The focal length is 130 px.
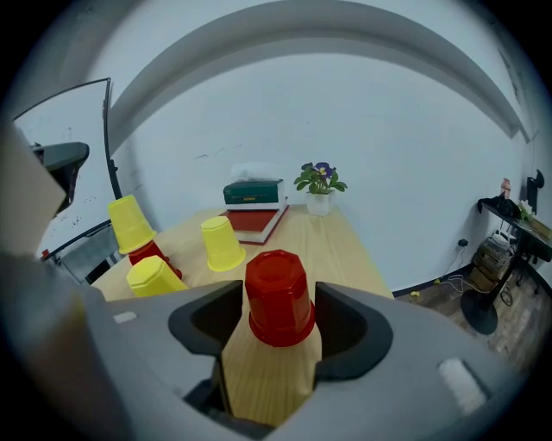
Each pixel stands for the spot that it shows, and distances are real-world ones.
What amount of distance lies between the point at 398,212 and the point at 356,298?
2.042 feet

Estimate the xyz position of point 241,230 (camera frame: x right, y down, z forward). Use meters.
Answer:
(-0.079, 0.024, 0.266)

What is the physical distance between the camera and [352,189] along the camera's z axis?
17.92 inches

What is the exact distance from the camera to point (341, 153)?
0.413 m

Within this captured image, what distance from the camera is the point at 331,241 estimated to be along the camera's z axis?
9.72 inches

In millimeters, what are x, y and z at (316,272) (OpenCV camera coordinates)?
(57, 80, 180)

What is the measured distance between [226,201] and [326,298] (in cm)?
34.3

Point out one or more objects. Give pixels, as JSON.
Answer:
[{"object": "red cup", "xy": [278, 297]}]

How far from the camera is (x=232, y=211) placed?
37.0 cm

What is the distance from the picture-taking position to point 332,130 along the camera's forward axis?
386mm

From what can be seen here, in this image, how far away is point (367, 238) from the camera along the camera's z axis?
1.726 feet

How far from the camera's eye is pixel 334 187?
0.972ft

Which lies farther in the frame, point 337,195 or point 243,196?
point 337,195

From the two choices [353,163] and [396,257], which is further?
[396,257]

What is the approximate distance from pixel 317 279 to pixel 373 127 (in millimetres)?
543

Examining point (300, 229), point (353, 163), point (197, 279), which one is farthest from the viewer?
point (353, 163)

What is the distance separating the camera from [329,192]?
1.034ft

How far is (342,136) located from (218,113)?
484 mm
